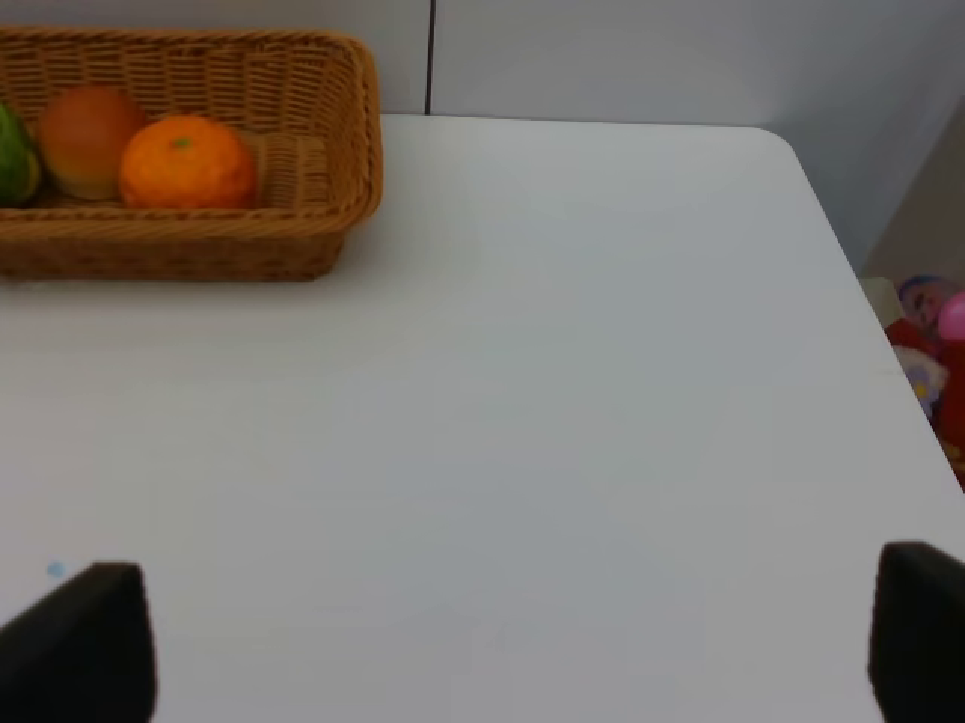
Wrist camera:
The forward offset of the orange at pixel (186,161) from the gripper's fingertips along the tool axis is 16.0 inches.
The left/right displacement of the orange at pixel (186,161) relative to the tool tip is 6.5 inches to the left.
